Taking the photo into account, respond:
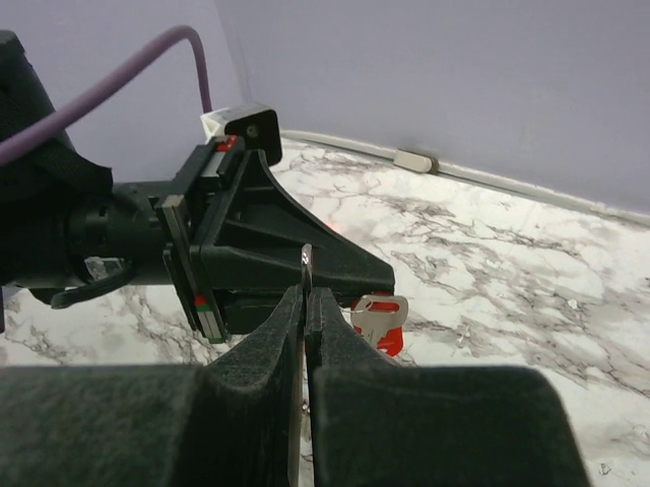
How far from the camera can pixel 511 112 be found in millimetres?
494

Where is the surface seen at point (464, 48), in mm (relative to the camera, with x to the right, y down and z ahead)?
(167, -239, 480)

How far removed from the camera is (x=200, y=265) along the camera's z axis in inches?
6.57

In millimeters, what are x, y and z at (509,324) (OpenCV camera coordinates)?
(175, 76, 381)

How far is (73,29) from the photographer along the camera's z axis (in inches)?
20.40

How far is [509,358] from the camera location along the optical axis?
356 millimetres

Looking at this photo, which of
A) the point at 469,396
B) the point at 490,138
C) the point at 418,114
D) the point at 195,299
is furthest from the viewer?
the point at 418,114

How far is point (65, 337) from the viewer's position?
0.46 m

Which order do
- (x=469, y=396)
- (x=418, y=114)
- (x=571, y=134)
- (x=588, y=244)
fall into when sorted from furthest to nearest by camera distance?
(x=418, y=114)
(x=571, y=134)
(x=588, y=244)
(x=469, y=396)

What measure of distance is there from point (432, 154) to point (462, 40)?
16.8 cm

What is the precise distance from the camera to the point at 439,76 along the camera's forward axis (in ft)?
1.72

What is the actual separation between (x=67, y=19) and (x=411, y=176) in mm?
501

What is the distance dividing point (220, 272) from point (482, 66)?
0.45 meters

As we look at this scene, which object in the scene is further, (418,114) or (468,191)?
(418,114)

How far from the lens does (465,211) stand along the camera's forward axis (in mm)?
508

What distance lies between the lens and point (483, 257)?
1.467 ft

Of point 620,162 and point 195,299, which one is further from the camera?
point 620,162

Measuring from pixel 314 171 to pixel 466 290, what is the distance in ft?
1.03

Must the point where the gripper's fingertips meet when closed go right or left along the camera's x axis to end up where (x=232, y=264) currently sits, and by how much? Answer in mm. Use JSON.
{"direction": "left", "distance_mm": 33}

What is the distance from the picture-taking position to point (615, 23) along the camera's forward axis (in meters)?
0.38

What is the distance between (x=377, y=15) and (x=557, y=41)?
22.1 centimetres

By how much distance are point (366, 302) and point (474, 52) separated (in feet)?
1.40

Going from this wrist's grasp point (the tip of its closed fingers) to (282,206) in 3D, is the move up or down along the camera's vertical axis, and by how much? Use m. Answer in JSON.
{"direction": "up", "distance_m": 0.039}

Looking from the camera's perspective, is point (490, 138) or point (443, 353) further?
point (490, 138)

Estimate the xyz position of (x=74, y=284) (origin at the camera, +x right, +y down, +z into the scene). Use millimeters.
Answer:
(-131, 20, 205)

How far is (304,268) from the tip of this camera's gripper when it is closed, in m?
0.02

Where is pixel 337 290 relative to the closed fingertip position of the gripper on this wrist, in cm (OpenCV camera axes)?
(1.1, 0.2, 2.6)
